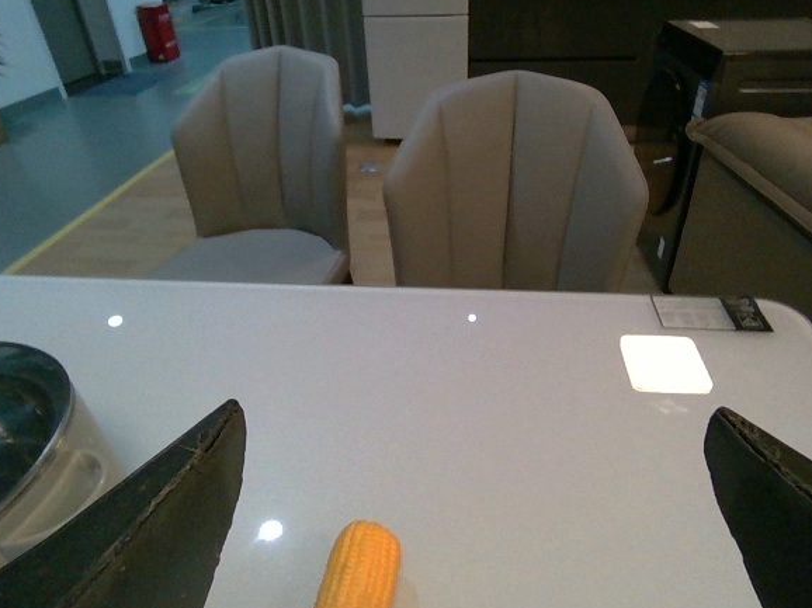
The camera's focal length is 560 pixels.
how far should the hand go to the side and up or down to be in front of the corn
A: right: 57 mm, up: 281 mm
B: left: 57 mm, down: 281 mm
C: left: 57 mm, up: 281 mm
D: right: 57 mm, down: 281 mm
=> B
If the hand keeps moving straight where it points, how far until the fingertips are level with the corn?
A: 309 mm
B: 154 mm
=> B
